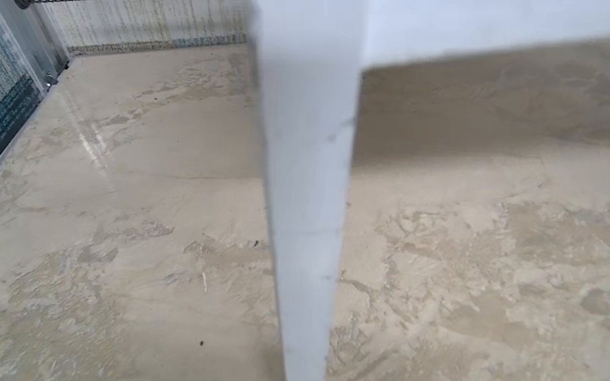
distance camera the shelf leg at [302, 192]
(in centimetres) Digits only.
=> 5.6
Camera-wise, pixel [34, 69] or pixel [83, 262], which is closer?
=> pixel [83, 262]
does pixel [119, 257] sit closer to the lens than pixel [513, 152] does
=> Yes.
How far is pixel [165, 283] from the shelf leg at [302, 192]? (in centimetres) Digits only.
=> 17.0
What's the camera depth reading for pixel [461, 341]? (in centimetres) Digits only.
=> 17.8
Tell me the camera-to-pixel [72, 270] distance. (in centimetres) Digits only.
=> 20.4
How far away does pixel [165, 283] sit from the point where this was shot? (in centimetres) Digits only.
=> 19.8
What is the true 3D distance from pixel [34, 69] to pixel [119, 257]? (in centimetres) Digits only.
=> 32.5
